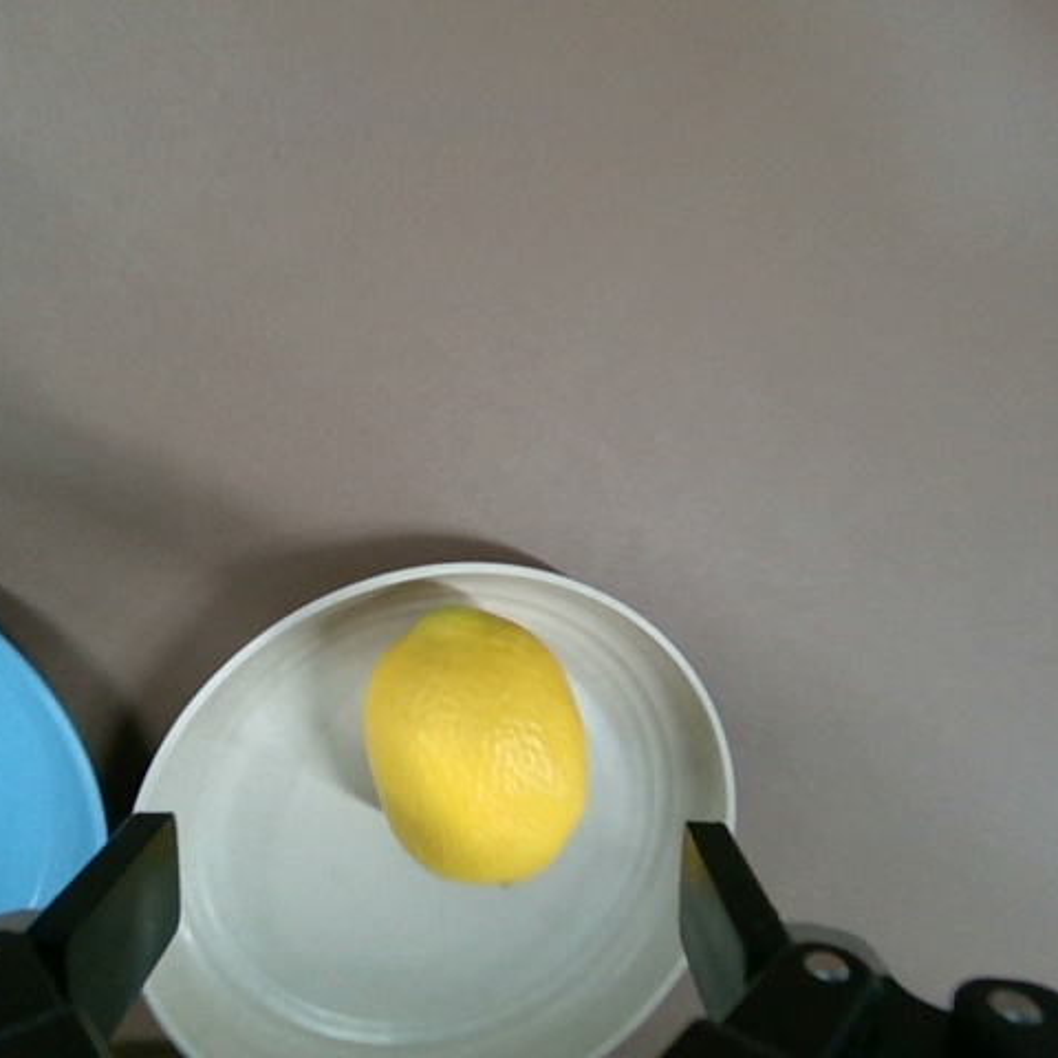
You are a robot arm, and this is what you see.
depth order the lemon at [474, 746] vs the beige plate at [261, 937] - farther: the beige plate
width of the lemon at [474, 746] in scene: 6.2 centimetres
